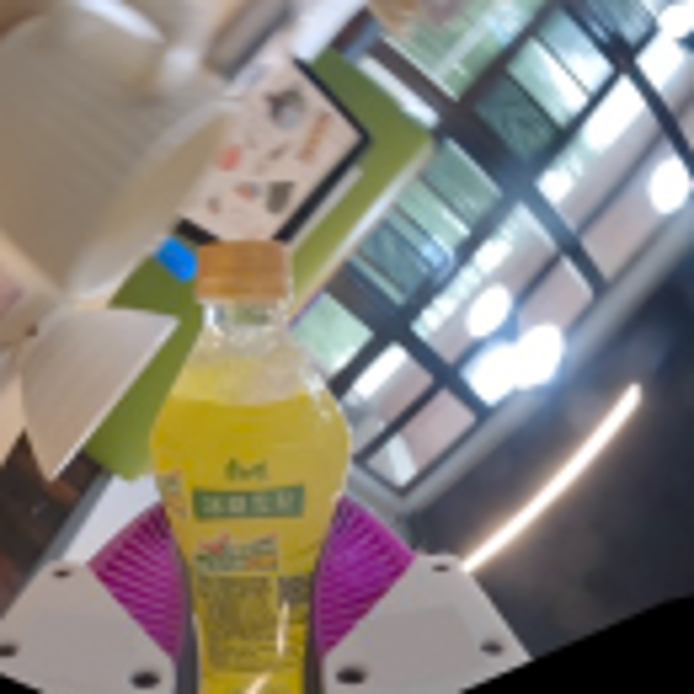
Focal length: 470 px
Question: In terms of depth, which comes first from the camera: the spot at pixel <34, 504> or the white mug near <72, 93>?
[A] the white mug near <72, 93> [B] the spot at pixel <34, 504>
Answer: A

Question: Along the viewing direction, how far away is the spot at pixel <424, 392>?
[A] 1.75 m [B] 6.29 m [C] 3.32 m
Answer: C

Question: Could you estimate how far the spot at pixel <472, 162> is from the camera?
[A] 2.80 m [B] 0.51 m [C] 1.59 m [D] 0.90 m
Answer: A

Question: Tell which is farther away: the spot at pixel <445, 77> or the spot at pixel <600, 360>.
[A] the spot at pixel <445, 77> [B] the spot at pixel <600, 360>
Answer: B

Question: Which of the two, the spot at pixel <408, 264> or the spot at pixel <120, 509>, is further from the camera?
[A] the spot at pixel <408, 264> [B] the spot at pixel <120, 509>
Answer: A

